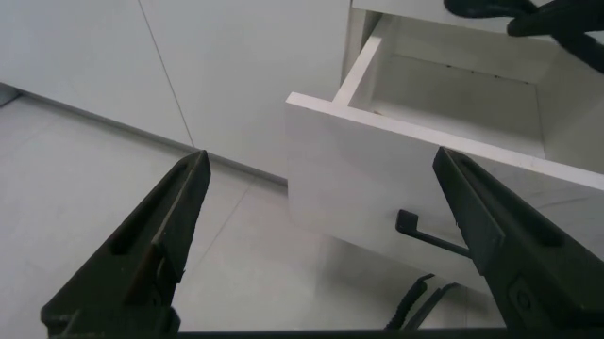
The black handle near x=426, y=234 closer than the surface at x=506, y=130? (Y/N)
Y
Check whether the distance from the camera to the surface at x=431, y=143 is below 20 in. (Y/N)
Y
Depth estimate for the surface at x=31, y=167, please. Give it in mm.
around 830 mm
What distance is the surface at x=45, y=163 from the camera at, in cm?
around 83.6 cm
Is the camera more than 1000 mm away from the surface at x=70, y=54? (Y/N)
N
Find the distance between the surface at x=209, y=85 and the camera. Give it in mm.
around 588 mm
